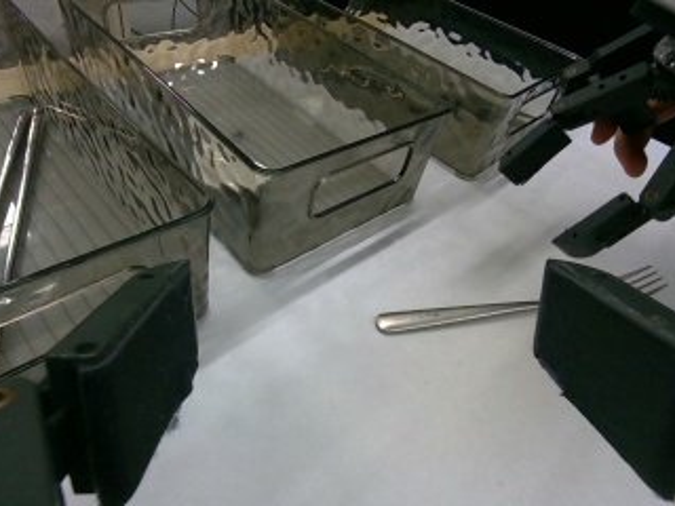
distance from the fork @ [458, 315] to point [17, 294] is roughly 22 cm
The camera sees point [598, 68] at a depth of 25 cm.
The range from the camera to the fork @ [458, 315] is 28 cm.
The distance between the lens and point [661, 458] is 7 cm.
Between point [112, 53] and point [17, 294], the one closer to the camera is point [17, 294].
